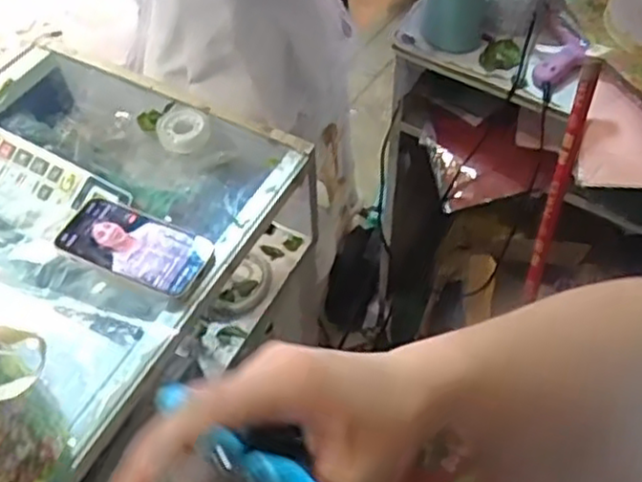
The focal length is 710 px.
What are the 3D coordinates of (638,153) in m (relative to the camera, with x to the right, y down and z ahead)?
(0.395, -0.108, 0.850)

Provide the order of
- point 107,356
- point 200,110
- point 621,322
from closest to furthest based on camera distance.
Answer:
point 621,322
point 107,356
point 200,110

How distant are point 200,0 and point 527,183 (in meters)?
0.53

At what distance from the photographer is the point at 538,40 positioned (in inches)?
37.02

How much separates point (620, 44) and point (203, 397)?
82.2 cm

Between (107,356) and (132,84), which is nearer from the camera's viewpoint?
(107,356)

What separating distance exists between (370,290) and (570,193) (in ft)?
2.04

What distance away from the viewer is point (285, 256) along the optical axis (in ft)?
3.02

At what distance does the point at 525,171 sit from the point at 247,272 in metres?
0.44

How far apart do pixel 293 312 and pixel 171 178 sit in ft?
0.98

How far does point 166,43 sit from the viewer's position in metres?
1.03

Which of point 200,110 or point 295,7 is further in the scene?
point 295,7

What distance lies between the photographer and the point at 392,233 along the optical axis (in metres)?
1.39

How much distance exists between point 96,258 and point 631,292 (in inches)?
19.94

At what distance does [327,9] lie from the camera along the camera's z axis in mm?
1136

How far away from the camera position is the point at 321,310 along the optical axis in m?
1.53

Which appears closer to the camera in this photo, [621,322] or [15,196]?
[621,322]

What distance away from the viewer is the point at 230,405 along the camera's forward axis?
264 mm

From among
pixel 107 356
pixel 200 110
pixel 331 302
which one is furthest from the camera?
pixel 331 302

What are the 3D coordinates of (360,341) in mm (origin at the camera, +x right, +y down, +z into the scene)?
(84, 208, 1505)

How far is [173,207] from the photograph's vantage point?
817mm

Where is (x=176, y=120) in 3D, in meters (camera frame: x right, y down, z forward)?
(-0.165, -0.138, 0.828)

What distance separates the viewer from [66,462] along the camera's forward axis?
0.61 m
